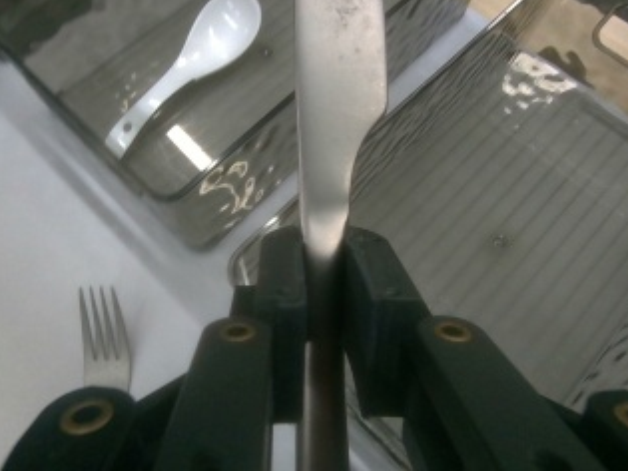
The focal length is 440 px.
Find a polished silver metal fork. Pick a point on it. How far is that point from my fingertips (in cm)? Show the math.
Where the fingertips would meet: at (316, 257), depth ≈ 11.2 cm
Polished silver metal fork: at (104, 334), depth ≈ 22.9 cm
Forward = object depth − fingertip depth = 22.9 − 11.2 = 11.7 cm
Right of the fingertips ≈ -10.3 cm
Down from the fingertips ≈ 4.8 cm
Distance = √(forward² + right² + down²) = √(11.7² + (-10.3)² + 4.8²) = 16.3 cm
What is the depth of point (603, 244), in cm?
24.8
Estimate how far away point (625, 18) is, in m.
0.241
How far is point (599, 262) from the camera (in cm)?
24.4
